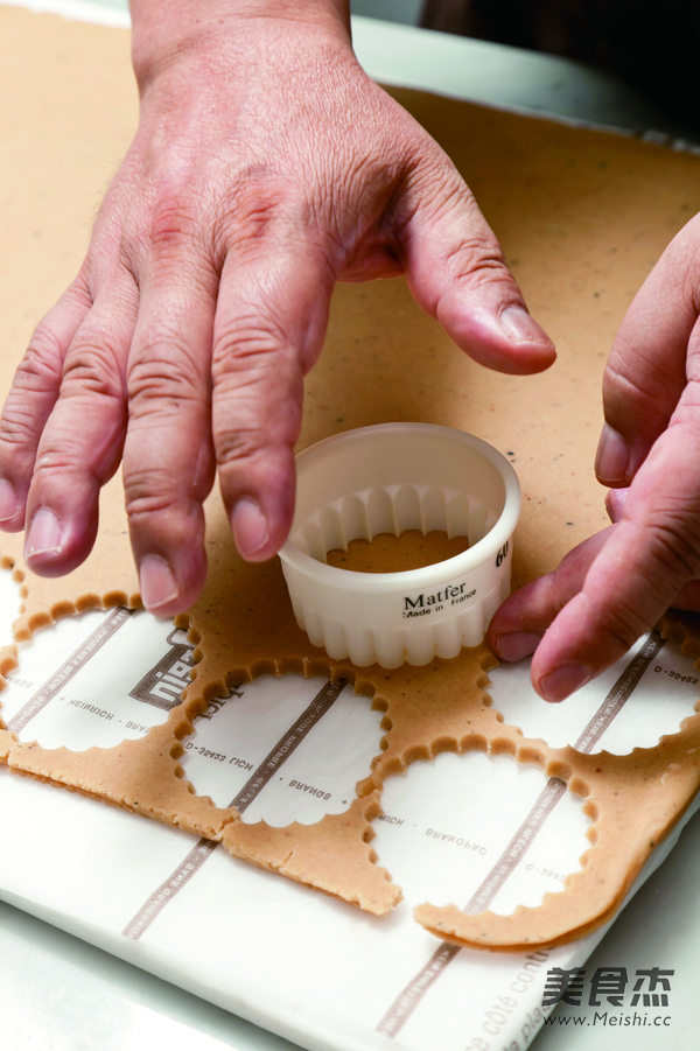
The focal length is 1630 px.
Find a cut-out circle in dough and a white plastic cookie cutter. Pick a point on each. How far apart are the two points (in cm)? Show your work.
Cut-out circle in dough: pixel (466, 824), depth: about 42.3 cm
White plastic cookie cutter: pixel (397, 505), depth: about 48.9 cm
Difference across the image: about 8.5 cm
Depth difference = 48.9 - 42.3 = 6.6 cm
Straight-line distance = sqrt(difference across the image^2 + depth difference^2) = sqrt(8.5^2 + 6.6^2) = 10.8 cm
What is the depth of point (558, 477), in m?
0.507
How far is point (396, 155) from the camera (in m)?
0.467
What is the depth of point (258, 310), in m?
0.426
